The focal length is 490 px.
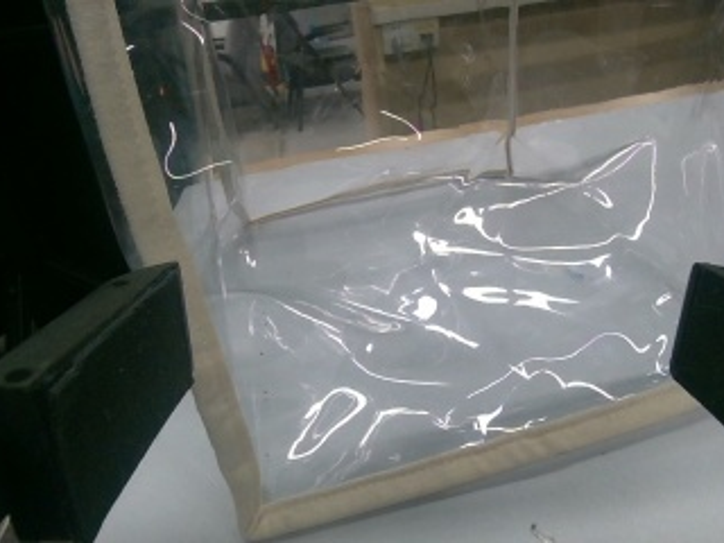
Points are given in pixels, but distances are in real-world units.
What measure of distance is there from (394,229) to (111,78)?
21.9 cm

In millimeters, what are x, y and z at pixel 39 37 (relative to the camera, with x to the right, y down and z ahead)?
(-443, -322, 686)

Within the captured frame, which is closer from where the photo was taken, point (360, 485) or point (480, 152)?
point (360, 485)

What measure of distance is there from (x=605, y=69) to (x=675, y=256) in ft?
1.010

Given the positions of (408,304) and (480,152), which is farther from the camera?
(480,152)

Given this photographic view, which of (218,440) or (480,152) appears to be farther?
(480,152)

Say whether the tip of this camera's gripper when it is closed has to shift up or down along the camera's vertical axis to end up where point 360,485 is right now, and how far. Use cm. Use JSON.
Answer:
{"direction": "down", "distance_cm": 6.7}

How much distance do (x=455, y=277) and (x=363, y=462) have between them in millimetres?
120

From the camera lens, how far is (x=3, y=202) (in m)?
0.768

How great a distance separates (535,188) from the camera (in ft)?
1.134

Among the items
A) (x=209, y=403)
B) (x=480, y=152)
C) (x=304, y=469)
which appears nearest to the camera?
(x=209, y=403)

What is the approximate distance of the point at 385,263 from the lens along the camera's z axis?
0.935ft

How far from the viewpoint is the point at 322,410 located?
0.200m

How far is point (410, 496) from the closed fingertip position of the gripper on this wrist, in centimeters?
8.4

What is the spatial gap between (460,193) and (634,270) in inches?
5.29

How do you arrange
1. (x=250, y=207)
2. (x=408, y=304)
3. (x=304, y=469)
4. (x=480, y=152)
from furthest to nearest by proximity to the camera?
1. (x=480, y=152)
2. (x=250, y=207)
3. (x=408, y=304)
4. (x=304, y=469)

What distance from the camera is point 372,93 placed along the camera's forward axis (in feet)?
1.561

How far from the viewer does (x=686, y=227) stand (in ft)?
0.917

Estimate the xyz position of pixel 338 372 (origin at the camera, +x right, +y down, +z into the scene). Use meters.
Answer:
(-0.010, 0.044, 0.216)

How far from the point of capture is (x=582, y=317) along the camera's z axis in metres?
0.226

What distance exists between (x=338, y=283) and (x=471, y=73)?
312 mm

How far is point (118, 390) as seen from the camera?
0.071 meters

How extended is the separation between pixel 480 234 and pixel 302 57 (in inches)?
10.70

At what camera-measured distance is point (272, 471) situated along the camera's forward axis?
0.180 meters

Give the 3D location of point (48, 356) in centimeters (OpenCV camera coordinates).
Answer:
(-3.9, 1.1, 6.2)

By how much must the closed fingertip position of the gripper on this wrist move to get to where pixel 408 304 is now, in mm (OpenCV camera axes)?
(10, 15, 140)

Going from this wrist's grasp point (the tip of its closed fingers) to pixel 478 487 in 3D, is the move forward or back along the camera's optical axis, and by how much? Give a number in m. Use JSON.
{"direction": "forward", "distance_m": 0.048}
